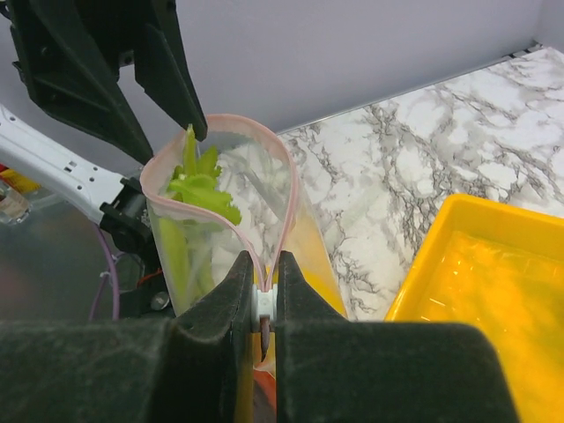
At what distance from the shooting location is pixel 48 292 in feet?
1.97

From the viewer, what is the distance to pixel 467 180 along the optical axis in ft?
1.68

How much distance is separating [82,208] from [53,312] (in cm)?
23.0

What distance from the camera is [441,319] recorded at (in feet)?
1.30

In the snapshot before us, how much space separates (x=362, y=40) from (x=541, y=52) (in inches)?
13.56

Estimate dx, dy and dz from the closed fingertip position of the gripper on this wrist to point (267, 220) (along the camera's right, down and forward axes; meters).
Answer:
(-0.022, -0.008, 0.420)

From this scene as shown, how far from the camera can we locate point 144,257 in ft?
1.73

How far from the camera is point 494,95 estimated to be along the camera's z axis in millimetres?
613

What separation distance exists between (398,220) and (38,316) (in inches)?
23.70

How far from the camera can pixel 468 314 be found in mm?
391

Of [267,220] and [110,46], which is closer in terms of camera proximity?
[110,46]

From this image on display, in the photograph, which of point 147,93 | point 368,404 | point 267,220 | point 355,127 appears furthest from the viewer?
point 355,127

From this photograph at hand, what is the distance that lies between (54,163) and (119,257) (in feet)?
0.71

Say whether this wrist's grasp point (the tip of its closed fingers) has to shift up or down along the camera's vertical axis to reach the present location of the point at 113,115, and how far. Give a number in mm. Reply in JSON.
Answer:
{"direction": "up", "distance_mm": 76}

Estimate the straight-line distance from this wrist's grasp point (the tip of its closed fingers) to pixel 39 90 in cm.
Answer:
17.8

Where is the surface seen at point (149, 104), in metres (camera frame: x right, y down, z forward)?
(-0.271, -0.219, 0.691)

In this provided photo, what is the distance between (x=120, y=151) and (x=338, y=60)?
0.50 meters

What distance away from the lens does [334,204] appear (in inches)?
21.84

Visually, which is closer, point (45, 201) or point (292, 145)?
point (292, 145)

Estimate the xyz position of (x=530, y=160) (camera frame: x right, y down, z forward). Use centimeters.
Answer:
(36.3, -7.7, 50.4)

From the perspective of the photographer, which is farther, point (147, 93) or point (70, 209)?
point (70, 209)

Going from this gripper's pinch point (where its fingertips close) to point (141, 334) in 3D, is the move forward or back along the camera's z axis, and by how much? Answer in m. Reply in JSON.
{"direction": "back", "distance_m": 0.116}

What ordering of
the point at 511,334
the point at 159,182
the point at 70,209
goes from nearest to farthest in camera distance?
1. the point at 159,182
2. the point at 511,334
3. the point at 70,209

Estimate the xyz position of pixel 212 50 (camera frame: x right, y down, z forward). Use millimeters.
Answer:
(-131, -297, 628)

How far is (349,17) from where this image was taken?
0.62 meters

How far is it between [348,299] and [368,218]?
0.13 metres

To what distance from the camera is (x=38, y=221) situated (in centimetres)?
74.5
